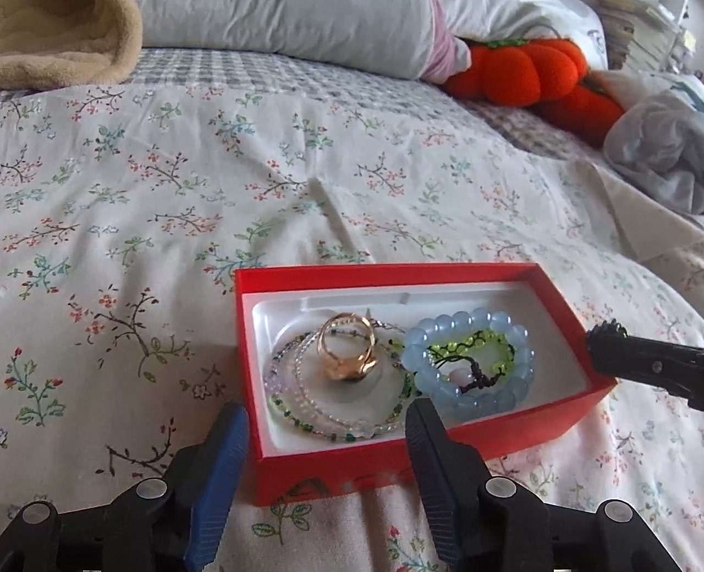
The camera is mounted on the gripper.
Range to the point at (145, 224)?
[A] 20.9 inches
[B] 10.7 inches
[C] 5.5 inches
B
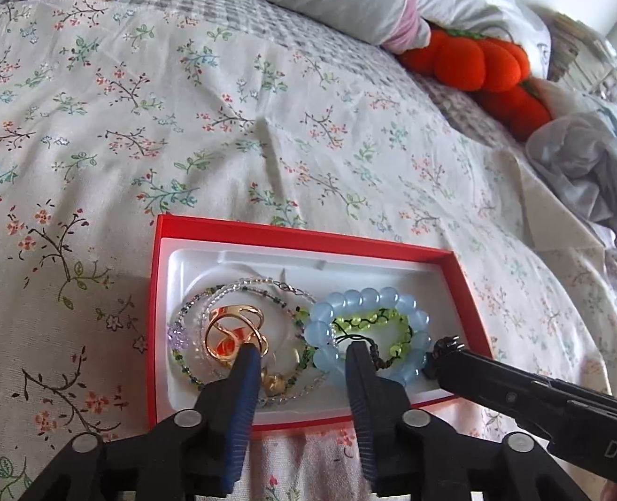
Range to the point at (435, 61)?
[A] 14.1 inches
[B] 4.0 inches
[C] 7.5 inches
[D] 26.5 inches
D
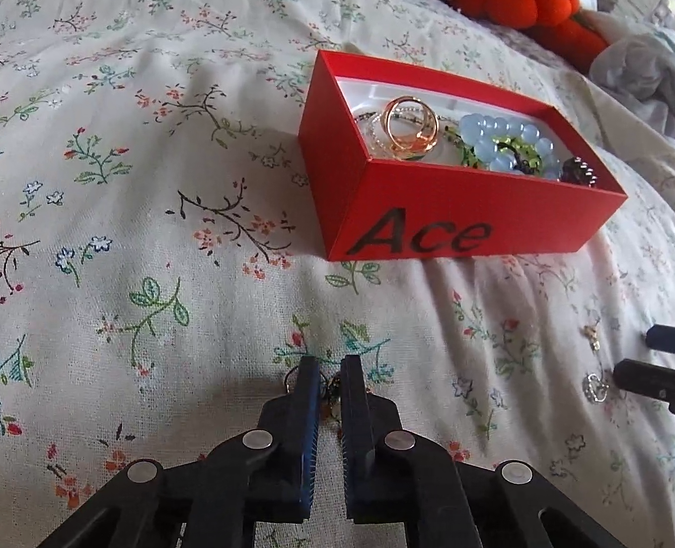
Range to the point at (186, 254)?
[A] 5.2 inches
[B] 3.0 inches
A
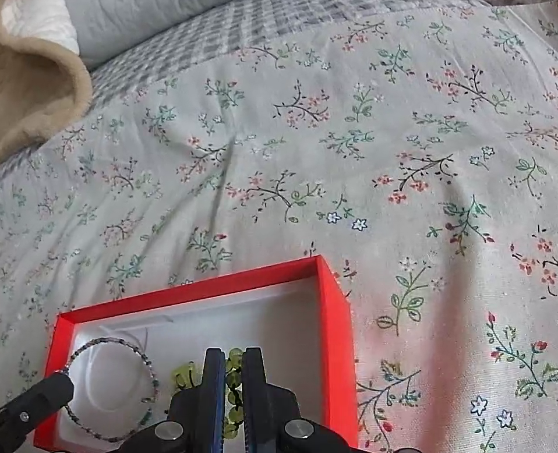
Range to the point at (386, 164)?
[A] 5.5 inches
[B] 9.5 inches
B
